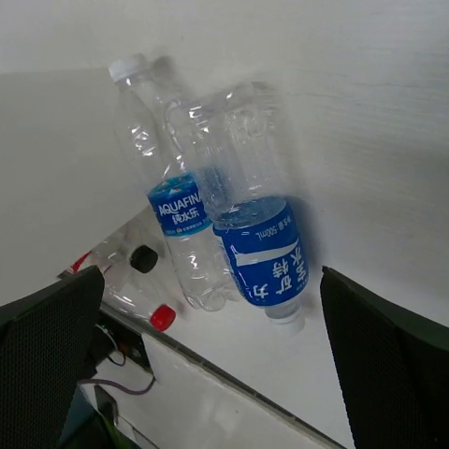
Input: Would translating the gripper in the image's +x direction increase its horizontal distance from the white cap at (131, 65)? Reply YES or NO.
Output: YES
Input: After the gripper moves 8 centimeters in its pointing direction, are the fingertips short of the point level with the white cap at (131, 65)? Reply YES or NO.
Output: YES
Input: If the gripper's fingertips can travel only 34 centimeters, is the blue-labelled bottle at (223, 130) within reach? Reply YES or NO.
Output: YES
